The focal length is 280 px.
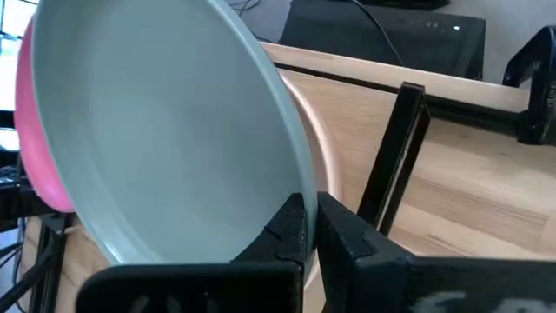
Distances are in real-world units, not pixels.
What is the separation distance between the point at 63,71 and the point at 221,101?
0.364ft

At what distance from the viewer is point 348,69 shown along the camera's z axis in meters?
0.334

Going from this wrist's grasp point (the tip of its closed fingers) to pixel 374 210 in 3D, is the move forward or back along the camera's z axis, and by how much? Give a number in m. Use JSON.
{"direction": "forward", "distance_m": 0.045}

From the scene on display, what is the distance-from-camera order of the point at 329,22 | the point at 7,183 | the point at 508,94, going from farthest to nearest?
the point at 329,22
the point at 7,183
the point at 508,94

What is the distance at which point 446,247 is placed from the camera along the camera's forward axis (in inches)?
11.56

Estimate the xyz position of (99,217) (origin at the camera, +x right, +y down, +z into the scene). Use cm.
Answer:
(-12.3, 4.0, 18.6)

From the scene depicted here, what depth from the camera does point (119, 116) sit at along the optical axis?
17.1cm

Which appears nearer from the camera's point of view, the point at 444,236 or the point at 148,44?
the point at 148,44

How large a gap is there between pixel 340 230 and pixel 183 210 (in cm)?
12.2

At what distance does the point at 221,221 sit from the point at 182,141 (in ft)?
0.163

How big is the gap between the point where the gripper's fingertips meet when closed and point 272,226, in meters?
0.035

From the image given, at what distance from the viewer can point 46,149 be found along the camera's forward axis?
30.2cm

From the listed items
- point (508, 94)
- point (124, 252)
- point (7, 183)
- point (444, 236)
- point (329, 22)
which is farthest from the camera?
point (329, 22)

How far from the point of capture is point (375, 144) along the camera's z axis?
0.181 metres

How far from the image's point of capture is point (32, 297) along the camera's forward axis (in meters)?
0.675

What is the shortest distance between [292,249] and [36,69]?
0.623 ft

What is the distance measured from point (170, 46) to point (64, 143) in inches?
4.35

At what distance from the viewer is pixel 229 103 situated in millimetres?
125

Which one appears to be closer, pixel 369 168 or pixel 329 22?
pixel 369 168

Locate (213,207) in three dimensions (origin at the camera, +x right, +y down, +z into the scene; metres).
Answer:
(-0.039, 0.028, 0.157)

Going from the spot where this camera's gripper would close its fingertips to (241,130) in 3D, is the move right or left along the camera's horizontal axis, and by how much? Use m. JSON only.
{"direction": "left", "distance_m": 0.030}

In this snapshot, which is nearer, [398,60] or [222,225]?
[222,225]

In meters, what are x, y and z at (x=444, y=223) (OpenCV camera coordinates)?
(0.168, 0.070, 0.294)

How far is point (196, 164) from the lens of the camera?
0.155 metres

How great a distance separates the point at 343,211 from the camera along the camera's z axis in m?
0.087

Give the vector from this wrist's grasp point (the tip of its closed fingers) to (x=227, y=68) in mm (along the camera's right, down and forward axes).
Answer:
(-34, -55, 7)
